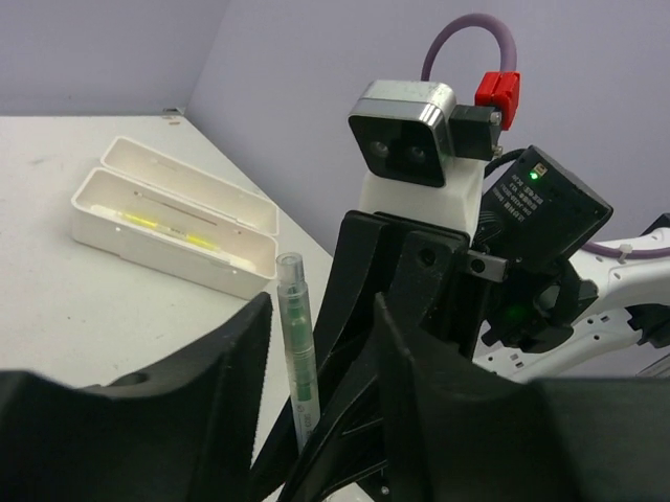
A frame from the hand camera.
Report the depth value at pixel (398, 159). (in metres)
0.180
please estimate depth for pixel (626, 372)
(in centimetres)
65.1
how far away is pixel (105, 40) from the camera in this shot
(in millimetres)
678
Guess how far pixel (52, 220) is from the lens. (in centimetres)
51.6
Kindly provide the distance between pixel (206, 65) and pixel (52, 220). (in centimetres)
53.5
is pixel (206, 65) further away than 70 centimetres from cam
Yes.
